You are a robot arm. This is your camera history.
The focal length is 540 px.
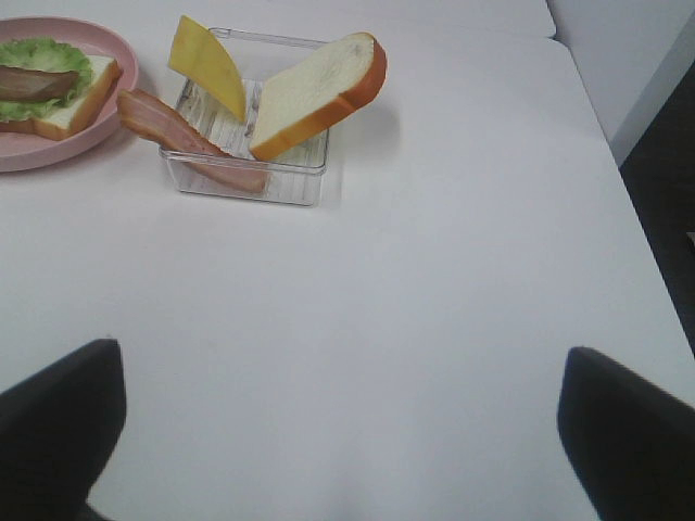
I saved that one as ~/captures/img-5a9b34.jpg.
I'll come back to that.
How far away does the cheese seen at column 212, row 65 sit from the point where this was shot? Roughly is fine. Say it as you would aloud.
fifty centimetres
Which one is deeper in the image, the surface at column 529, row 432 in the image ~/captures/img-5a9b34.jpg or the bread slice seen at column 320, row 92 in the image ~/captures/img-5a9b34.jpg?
the bread slice seen at column 320, row 92 in the image ~/captures/img-5a9b34.jpg
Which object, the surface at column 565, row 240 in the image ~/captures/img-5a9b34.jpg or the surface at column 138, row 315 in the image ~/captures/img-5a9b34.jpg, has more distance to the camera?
the surface at column 565, row 240 in the image ~/captures/img-5a9b34.jpg
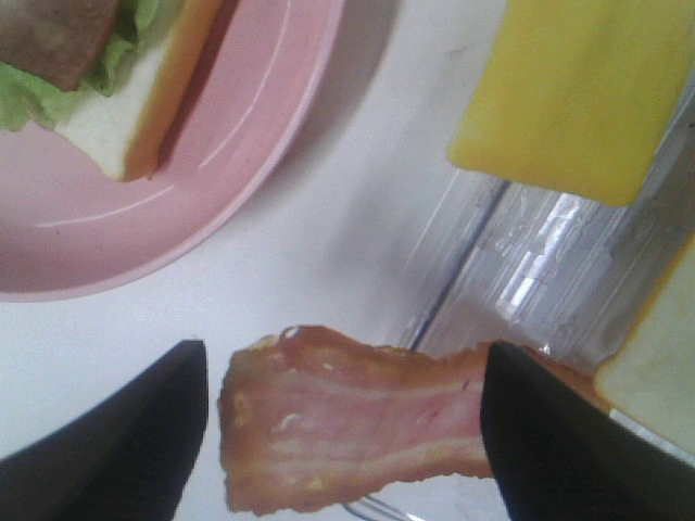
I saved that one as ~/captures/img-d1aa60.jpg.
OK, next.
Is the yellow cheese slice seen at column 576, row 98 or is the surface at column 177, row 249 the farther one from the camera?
the surface at column 177, row 249
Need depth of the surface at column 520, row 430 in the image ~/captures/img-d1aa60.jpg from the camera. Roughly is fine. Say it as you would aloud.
ten centimetres
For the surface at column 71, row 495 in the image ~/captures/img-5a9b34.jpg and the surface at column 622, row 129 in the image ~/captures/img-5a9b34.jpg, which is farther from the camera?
the surface at column 622, row 129 in the image ~/captures/img-5a9b34.jpg
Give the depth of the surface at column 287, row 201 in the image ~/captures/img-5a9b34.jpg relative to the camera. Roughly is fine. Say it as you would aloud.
forty-six centimetres
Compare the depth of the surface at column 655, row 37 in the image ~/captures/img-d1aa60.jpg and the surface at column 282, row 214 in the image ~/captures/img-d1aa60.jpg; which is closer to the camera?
the surface at column 655, row 37 in the image ~/captures/img-d1aa60.jpg
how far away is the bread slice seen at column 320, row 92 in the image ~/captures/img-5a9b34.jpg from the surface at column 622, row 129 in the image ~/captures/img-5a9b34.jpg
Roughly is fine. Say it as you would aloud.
thirty centimetres
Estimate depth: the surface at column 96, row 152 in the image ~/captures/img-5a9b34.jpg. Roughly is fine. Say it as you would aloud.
forty-eight centimetres
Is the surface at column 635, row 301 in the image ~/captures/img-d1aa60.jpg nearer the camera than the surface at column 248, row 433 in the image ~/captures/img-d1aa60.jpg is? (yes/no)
no
